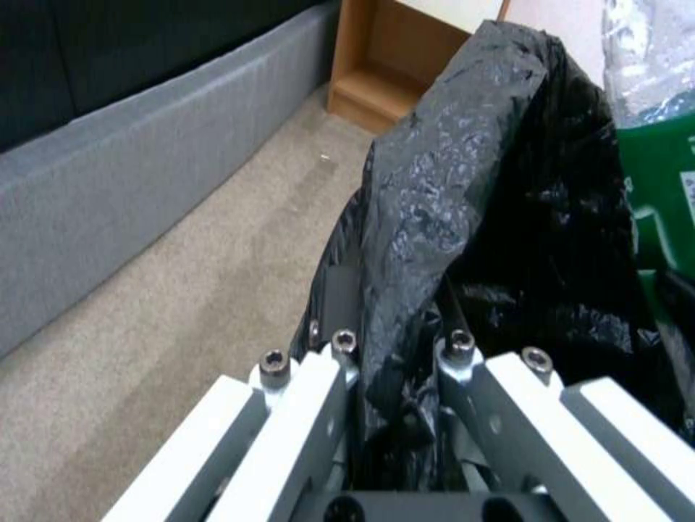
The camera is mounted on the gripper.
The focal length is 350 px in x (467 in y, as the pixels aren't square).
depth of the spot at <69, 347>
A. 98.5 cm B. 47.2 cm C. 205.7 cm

B.

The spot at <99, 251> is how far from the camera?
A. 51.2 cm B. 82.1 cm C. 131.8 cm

A.

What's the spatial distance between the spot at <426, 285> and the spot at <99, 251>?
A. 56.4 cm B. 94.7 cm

A.

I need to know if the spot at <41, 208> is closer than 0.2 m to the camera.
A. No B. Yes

A.

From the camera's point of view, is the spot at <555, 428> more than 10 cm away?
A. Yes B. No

B.

